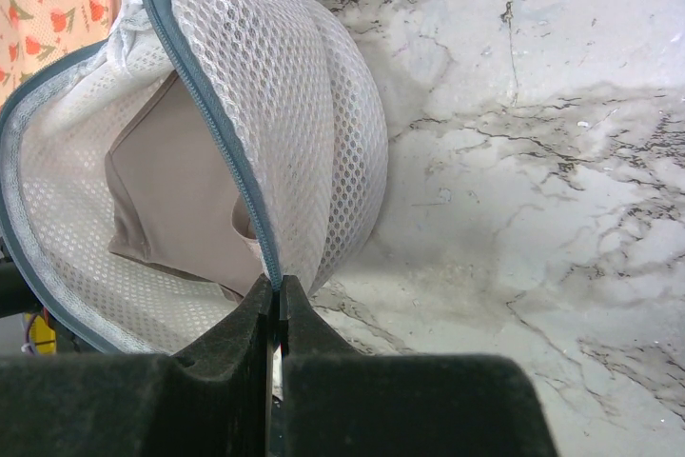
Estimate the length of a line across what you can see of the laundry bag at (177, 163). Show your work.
Physical span: about 19.0 cm
Opposite edges: (4, 237), (373, 81)
Span in pixels = sqrt((373 - 4)^2 + (237 - 81)^2) = 401 px
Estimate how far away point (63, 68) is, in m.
0.192
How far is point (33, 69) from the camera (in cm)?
37.6
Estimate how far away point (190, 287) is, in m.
0.207
